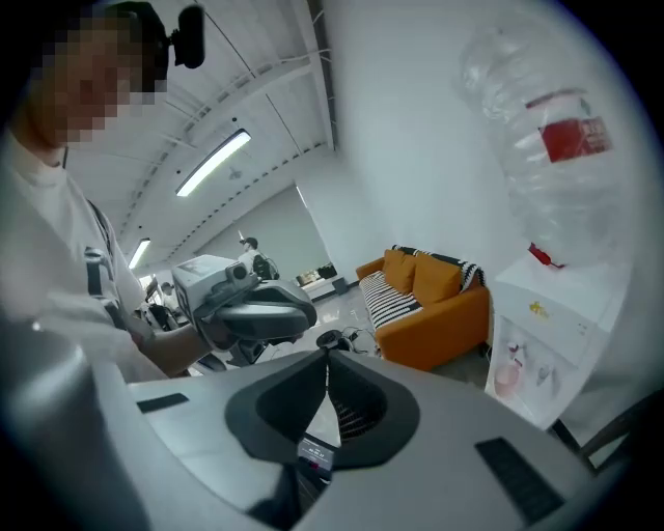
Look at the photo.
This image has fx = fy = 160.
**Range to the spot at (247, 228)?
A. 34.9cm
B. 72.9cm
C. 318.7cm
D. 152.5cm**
C.

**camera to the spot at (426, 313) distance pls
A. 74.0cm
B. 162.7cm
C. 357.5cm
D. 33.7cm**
A.

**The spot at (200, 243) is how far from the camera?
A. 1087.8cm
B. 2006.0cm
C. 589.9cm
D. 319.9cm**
D.

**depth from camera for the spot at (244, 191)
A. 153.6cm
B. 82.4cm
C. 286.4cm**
C.

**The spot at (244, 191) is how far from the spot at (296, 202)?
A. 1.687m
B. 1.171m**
B.

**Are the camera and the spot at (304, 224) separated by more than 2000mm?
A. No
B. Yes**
B.

